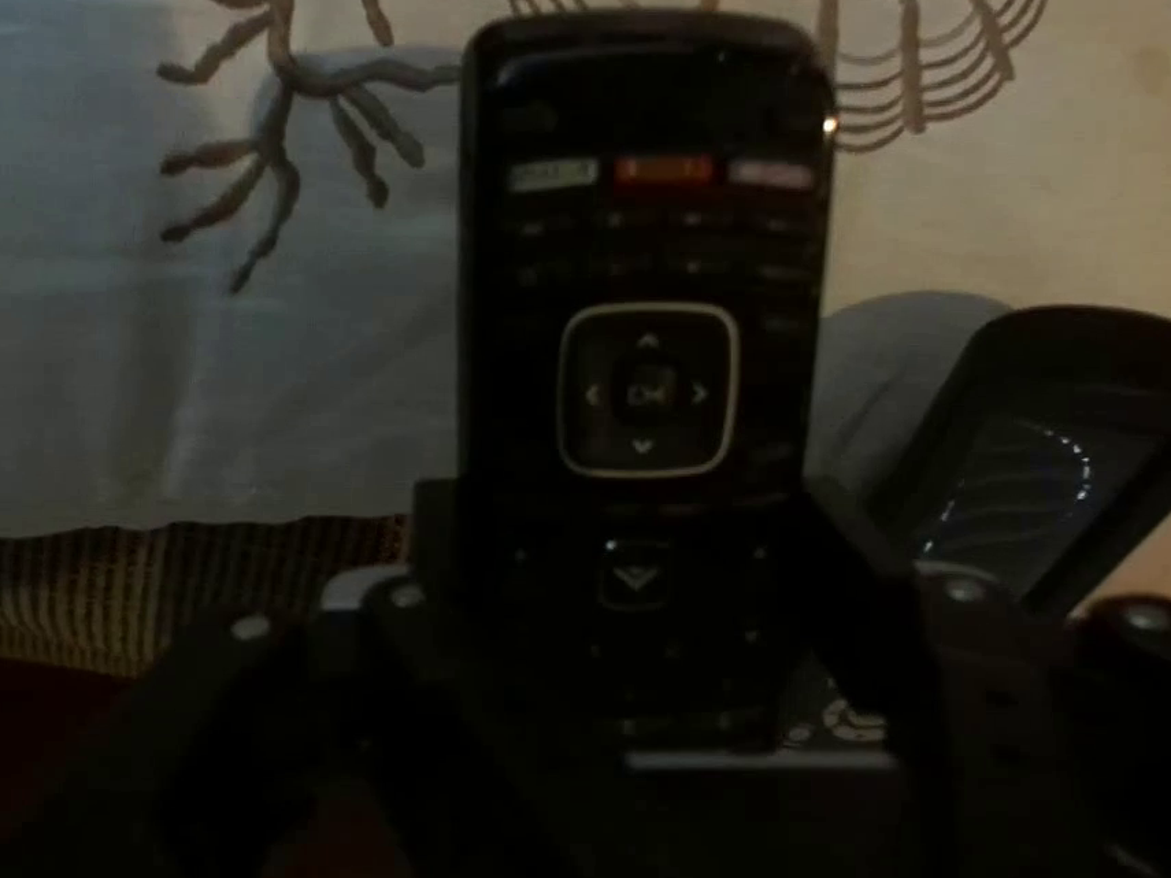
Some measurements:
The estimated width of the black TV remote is 51 millimetres.
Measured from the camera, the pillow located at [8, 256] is 186 millimetres away.
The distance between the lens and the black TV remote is 133 millimetres.
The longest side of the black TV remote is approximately 103 millimetres.
